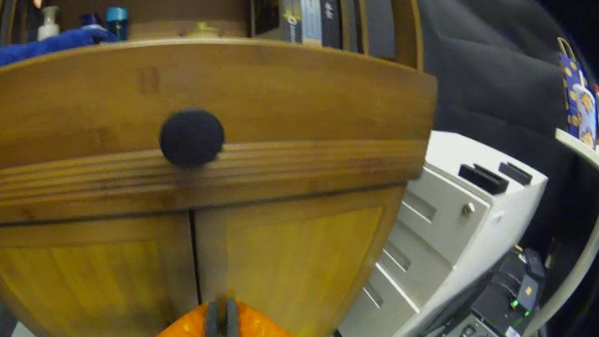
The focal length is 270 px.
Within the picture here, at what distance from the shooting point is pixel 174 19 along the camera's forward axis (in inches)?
19.30

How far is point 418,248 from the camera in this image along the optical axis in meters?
0.405

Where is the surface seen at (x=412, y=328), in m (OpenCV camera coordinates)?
(0.242, 0.320, 0.402)

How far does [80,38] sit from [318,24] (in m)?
0.374

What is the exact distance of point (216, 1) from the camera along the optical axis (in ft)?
1.697

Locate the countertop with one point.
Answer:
[197,36]

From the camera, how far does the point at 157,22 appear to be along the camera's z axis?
0.474 meters

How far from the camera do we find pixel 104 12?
1.315 ft

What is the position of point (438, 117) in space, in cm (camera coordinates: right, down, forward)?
(72.9, -30.6, 125.7)

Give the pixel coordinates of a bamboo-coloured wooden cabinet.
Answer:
(172, 137)

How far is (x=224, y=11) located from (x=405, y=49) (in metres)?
0.440

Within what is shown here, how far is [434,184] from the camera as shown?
15.77 inches

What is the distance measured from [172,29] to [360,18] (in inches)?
15.71

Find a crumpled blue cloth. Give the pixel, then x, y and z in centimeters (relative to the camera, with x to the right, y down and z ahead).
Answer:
[46, 46], at (-29.2, -19.8, 20.0)

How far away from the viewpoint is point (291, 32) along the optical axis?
40.8cm

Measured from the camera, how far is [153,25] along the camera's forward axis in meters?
0.472

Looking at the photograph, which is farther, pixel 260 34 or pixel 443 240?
pixel 260 34

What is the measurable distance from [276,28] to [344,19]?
13.4cm
